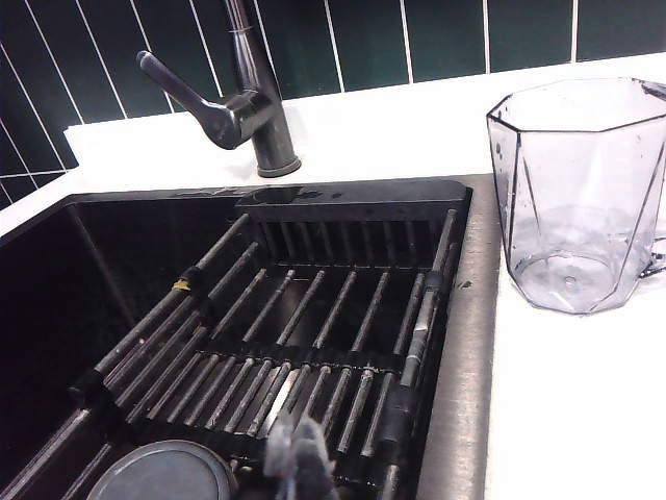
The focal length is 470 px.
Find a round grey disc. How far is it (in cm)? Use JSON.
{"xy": [164, 469], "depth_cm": 27.3}
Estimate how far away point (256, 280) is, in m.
0.44
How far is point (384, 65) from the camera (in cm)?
50.4
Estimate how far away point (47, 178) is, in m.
0.76
